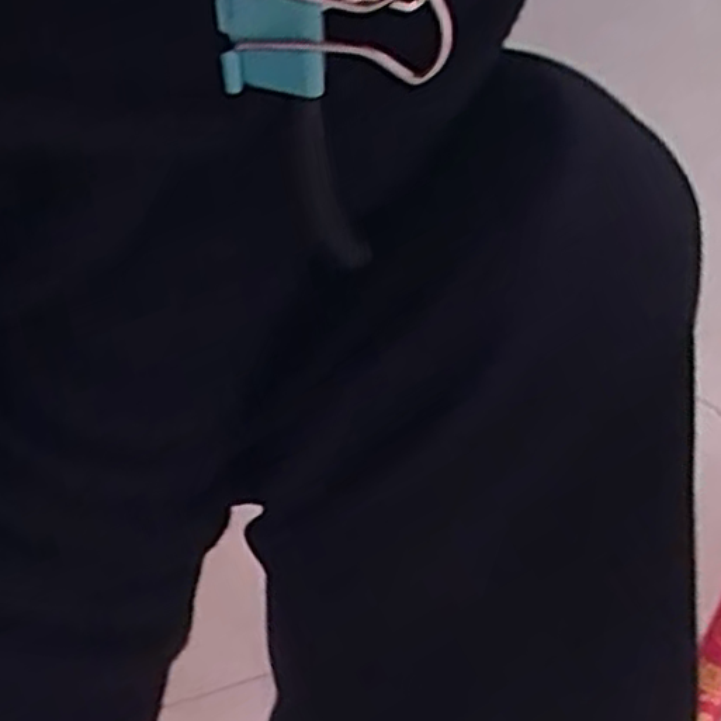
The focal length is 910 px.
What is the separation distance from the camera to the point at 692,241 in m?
0.250

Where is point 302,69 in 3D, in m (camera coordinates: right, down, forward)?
(-0.009, -0.044, 0.141)

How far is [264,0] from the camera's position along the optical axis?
0.136 metres

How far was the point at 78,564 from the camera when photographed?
0.277 m

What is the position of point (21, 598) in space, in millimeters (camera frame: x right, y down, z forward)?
(-105, 73, 273)

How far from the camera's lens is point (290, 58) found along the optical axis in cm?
14.1

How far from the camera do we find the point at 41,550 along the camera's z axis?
27.4 centimetres

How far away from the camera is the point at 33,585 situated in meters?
0.274

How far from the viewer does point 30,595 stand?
0.896 feet

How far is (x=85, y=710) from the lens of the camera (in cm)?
28.2

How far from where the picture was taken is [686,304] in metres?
0.256

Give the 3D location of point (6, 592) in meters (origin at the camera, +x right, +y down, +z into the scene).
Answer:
(-0.110, 0.072, 0.274)
